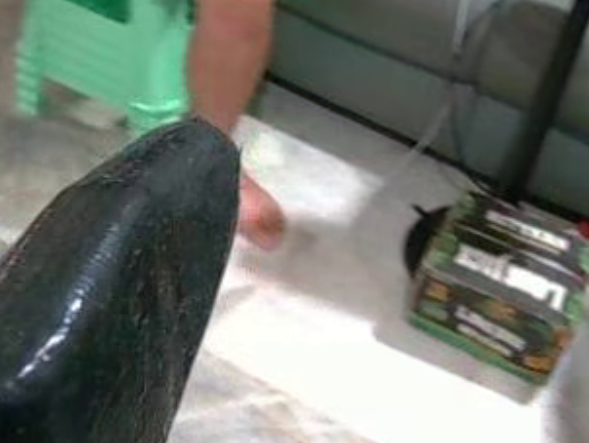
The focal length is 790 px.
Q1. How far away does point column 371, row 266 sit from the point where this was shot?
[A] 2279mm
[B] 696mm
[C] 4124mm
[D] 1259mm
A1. D

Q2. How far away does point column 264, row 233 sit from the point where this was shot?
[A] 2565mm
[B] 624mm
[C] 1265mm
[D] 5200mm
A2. C

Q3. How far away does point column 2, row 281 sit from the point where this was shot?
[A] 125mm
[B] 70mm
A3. B

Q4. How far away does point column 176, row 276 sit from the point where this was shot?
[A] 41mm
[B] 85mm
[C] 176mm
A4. B

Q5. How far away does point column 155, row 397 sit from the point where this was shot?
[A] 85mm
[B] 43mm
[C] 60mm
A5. A

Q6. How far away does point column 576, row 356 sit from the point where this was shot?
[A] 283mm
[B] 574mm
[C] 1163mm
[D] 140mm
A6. C

